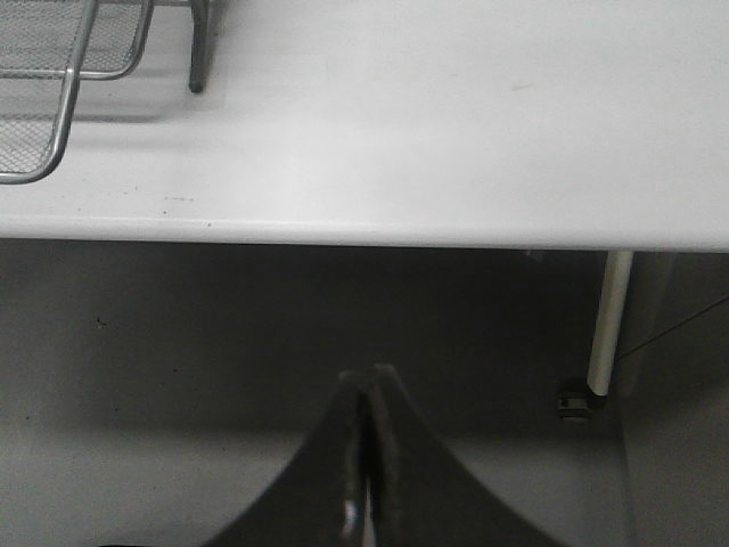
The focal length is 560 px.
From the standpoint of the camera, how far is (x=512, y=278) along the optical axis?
1184 mm

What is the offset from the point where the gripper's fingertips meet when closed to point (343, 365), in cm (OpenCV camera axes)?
(-3.8, 17.7, 100.0)

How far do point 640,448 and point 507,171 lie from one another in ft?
2.43

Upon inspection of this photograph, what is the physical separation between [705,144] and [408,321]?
787 mm

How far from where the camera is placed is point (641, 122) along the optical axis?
1.349 ft

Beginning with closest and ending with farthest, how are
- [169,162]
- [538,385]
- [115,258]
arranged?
1. [169,162]
2. [538,385]
3. [115,258]

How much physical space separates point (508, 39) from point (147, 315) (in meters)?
0.95

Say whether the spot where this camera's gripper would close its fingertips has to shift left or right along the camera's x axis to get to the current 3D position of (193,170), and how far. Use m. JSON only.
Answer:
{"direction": "left", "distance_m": 0.121}

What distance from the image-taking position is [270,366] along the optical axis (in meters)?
1.12

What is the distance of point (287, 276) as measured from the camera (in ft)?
3.89

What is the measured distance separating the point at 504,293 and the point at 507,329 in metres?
0.08

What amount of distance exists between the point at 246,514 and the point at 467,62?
42.1cm

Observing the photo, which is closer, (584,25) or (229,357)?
(584,25)

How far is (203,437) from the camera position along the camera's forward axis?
1069mm

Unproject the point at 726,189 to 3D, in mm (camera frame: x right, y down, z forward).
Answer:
(252, -49, 390)

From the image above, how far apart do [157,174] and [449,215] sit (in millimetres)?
206

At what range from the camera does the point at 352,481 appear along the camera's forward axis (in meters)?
0.07

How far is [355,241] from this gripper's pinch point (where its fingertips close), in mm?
270

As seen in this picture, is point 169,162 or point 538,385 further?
point 538,385

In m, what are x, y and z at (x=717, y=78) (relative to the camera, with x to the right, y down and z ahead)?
(0.270, -0.138, 0.428)

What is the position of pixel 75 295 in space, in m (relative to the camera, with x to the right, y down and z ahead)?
(-0.594, 0.073, 1.178)

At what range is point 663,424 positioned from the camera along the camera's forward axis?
83.3 cm

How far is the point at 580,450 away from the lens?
104.9 cm

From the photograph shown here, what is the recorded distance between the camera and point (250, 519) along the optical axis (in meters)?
0.07

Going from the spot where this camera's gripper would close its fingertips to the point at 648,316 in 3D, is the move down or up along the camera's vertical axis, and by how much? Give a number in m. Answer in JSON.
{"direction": "down", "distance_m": 0.055}

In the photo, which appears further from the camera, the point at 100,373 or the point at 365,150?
the point at 100,373

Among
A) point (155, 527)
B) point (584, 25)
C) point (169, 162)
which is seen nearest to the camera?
point (169, 162)
